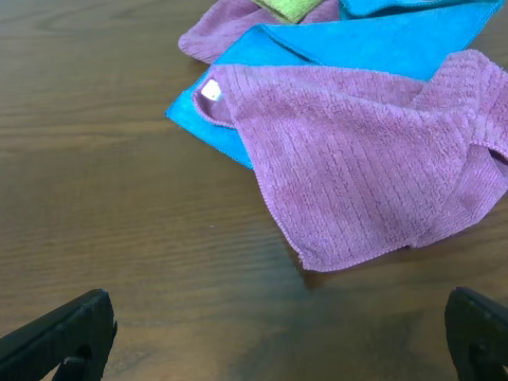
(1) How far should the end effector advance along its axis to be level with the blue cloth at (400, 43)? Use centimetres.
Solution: 25.6 centimetres.
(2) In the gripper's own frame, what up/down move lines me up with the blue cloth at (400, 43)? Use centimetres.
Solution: Up by 6.3 centimetres.
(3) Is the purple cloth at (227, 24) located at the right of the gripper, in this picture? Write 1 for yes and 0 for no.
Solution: 0
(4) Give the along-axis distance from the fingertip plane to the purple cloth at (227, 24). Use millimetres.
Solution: 355 millimetres.
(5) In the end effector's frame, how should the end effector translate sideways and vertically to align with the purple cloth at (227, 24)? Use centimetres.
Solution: Left by 5.5 centimetres, up by 7.9 centimetres.
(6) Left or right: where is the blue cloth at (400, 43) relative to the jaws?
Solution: Right.
